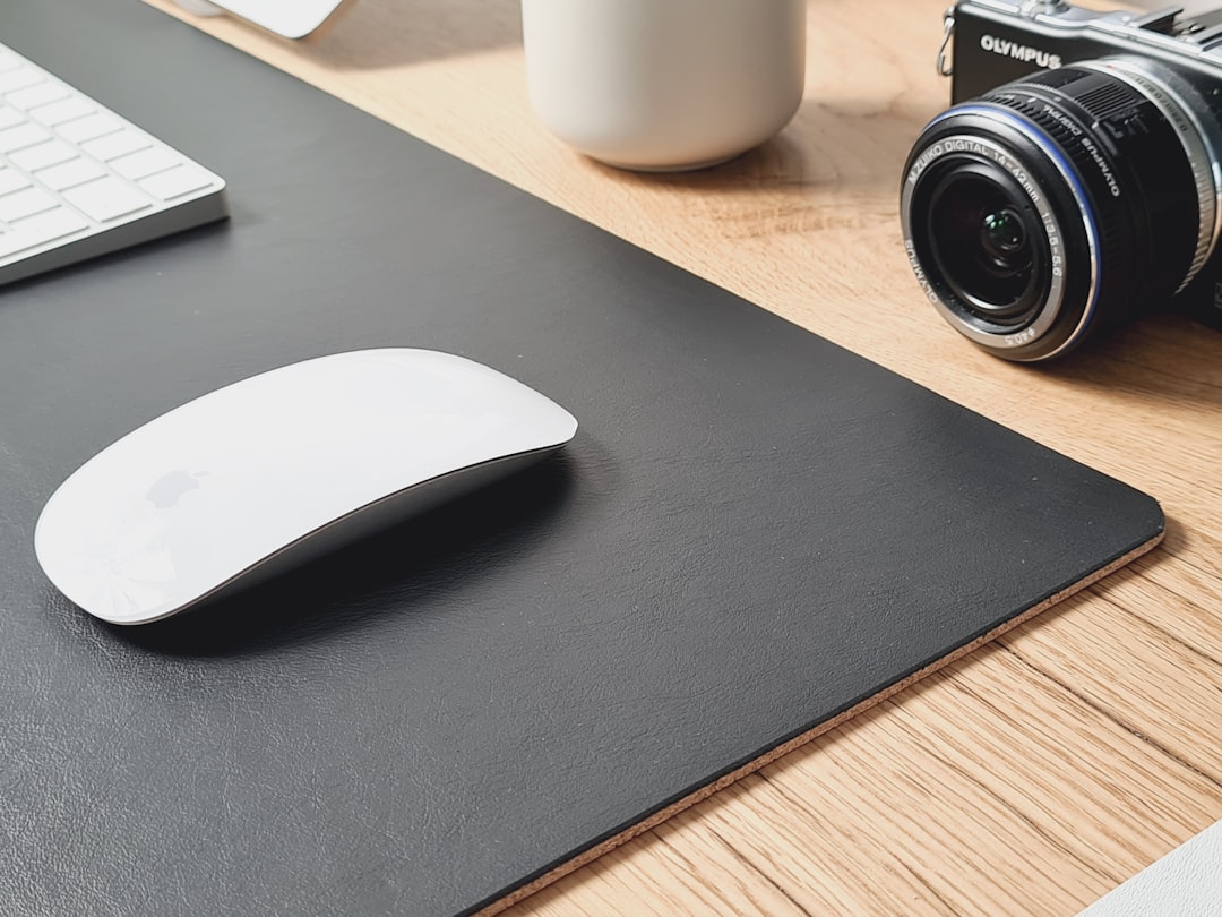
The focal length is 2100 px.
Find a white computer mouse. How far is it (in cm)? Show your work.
Position in the image: (284, 477)
Opposite edges: (39, 558), (536, 393)
Size in the image = sqrt((536 - 39)**2 + (558 - 393)**2) = 524 px
Physical size ~ 10.0 cm
Depth = focal length * physical size / size in the image = 2100 * 10.0 / 524 = 40.1 cm
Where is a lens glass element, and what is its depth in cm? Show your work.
Position in the image: (986, 242)
Opposite edges: (961, 168), (1012, 320)
Size in the image = sqrt((1012 - 961)**2 + (320 - 168)**2) = 160 px
Physical size ~ 3.5 cm
Depth = focal length * physical size / size in the image = 2100 * 3.5 / 160 = 45.9 cm
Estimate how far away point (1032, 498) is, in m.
0.416
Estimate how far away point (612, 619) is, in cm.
39.1
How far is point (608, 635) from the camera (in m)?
0.388
